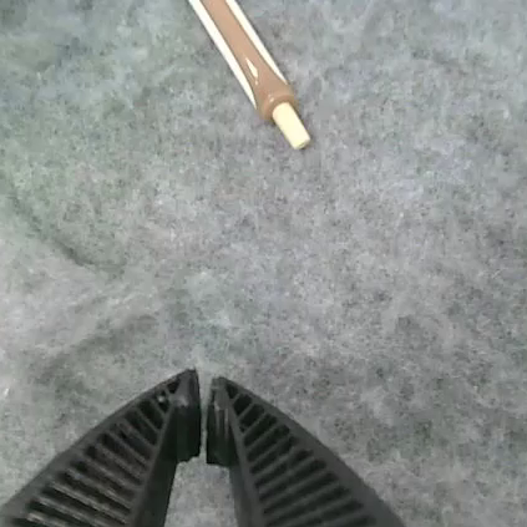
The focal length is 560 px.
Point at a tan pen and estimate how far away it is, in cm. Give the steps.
Position in the image: (224, 19)
Opposite edges: (237, 79), (272, 57)
Span in the image = √((272 − 237)² + (79 − 57)²) = 41 px
Actual span ≈ 1.1 cm
Distance from the camera = focal length × actual span ÷ span in the image = 560 × 1.1 ÷ 41 = 15.0 cm
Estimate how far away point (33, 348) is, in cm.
14.2
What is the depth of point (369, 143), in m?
0.162
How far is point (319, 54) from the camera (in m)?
0.164
